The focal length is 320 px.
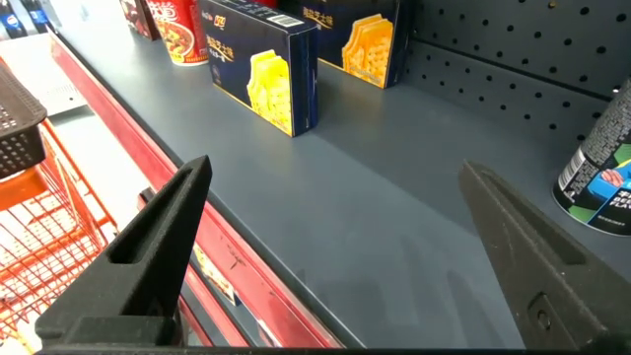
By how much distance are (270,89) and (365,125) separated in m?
0.112

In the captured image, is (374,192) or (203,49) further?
(203,49)

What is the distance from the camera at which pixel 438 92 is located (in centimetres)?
41.1

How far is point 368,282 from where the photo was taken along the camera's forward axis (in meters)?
0.230

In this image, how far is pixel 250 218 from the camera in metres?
0.271

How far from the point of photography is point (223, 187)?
295 millimetres

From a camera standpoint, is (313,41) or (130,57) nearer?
(313,41)

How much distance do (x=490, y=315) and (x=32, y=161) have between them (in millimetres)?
625

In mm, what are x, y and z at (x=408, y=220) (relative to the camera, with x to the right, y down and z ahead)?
(77, 37, 270)

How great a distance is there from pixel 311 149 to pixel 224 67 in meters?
0.157

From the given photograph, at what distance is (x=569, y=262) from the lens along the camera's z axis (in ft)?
0.261

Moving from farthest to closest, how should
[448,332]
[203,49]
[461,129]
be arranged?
[203,49] → [461,129] → [448,332]

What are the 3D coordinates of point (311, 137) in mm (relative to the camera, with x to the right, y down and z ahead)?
(-6, -41, 348)

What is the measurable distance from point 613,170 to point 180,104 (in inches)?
16.58

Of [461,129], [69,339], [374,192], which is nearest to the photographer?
[69,339]

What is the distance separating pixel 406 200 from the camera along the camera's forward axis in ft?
0.937

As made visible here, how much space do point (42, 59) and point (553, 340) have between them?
1974 millimetres

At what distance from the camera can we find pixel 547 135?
344 millimetres

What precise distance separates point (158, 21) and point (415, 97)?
354 millimetres

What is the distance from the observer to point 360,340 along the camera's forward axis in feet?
0.674

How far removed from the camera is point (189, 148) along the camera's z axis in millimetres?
330

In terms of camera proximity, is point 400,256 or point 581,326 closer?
point 581,326

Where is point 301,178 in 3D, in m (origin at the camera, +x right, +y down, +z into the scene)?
(-0.014, 0.003, 0.304)
